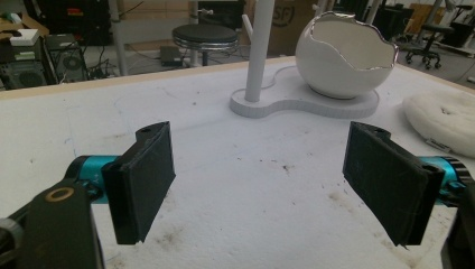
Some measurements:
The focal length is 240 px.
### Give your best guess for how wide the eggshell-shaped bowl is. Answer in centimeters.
Best guess: 12.8 centimeters.

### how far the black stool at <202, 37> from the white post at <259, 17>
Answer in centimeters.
It comes to 88.7 centimeters.

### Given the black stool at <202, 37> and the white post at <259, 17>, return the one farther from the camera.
The black stool is further.

